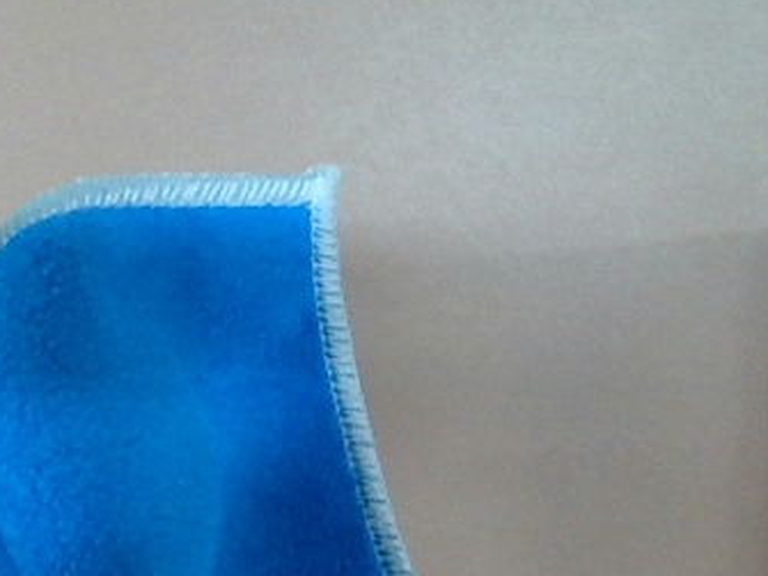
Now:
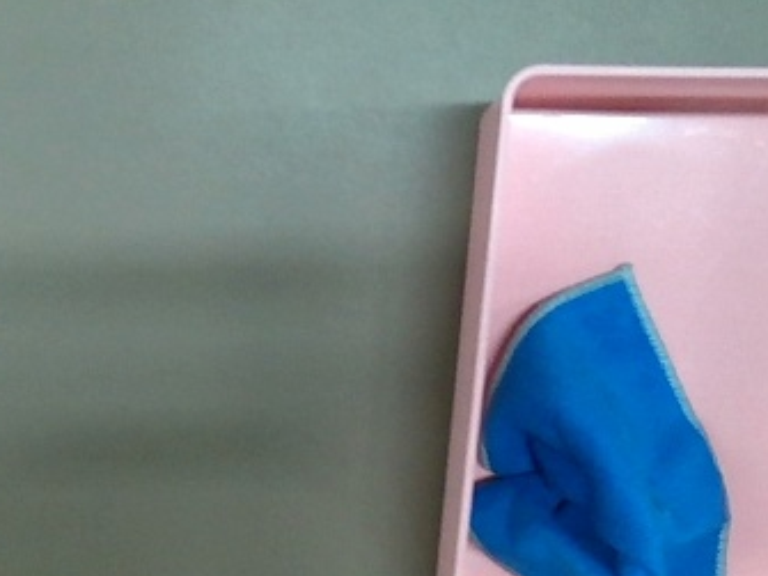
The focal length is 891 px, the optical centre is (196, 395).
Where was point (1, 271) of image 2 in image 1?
hidden
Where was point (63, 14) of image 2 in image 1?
[263, 147]
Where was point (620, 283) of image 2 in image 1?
out of view
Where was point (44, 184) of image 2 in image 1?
hidden
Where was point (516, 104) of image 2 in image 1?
out of view
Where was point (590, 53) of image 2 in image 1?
out of view
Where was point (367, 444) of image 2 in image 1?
out of view
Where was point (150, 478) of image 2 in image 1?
out of view
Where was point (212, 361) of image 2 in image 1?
out of view
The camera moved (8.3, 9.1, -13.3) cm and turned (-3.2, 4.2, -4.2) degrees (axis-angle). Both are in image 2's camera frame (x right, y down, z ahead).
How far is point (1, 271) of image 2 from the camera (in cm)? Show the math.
Same point in image 1: hidden, so can't triangulate
Depth ≈ 53.8 cm
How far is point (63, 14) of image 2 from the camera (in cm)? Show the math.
Same point in image 1: (263, 147)
Lens distortion: small
With the camera's turn undone = (263, 147) rotated by (3.2, -4.2, 4.2) degrees = (218, 97)
Parallax in x = 218 - 63 = 155 px
Pixels from centre = 218 - 196 = 22 px
Depth = (focal length * move right - pixels from centre * move ahead) / parallax = (891 * 8.3 - 22 * (-13.3)) / 155 = (7395.3 - (-292.6)) / 155 = 7687.9 / 155 = 49.6 cm
